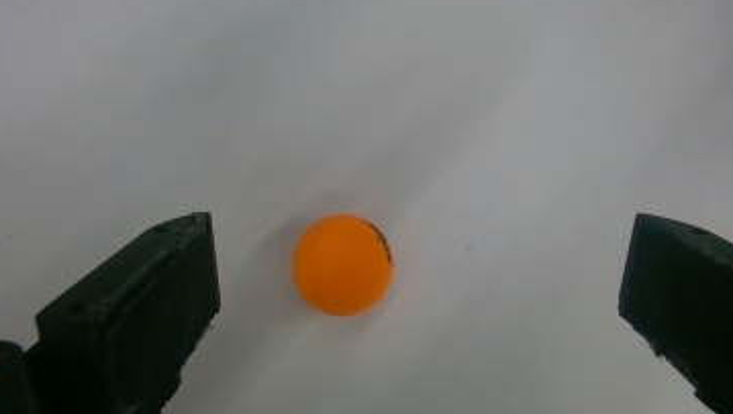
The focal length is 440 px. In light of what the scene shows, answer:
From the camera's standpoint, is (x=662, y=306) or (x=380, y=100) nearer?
(x=662, y=306)

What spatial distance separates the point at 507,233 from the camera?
8.37 inches

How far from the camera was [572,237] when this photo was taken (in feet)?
0.71

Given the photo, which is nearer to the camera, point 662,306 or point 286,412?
point 662,306

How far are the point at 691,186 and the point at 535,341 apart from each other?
118 mm

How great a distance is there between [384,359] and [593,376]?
0.10 meters

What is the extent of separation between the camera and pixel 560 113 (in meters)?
0.22

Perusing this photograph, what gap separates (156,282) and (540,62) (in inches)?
8.54

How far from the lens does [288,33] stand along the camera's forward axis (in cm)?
21.6

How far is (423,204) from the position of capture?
0.21m

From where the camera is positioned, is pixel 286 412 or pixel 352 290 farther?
pixel 286 412

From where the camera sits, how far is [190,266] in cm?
8.0

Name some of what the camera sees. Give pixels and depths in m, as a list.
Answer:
- orange ball [341, 264]: 0.167 m

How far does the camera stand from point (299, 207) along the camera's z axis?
0.21m

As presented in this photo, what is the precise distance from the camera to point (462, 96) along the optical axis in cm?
22.0

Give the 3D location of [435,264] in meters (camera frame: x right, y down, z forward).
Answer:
(0.033, 0.027, 0.208)

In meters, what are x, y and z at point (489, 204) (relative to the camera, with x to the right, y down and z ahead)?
(0.060, -0.001, 0.214)

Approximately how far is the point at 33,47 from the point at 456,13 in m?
0.20
